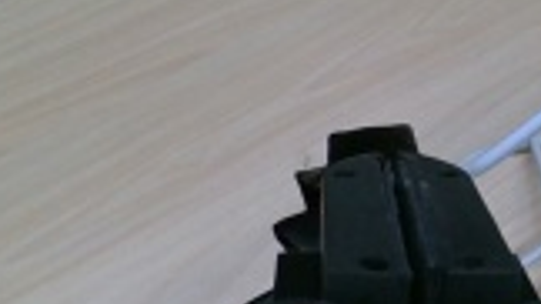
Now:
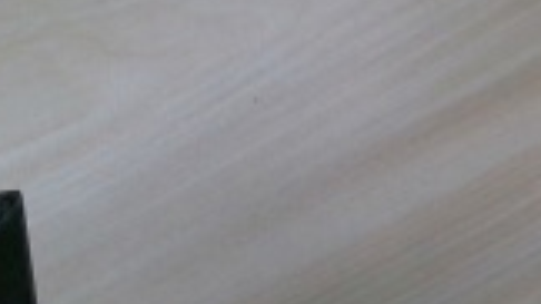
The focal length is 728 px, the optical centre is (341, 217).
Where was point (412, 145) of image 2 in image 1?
out of view
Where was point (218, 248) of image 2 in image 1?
out of view
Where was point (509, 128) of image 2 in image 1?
out of view
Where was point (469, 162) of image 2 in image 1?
out of view
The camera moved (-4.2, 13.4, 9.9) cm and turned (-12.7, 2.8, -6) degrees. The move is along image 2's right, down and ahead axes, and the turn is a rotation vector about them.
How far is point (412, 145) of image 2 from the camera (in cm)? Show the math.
In image 1: out of view, so can't triangulate
Depth: about 20.3 cm
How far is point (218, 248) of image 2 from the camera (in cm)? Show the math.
In image 1: out of view, so can't triangulate
Depth: about 19.1 cm
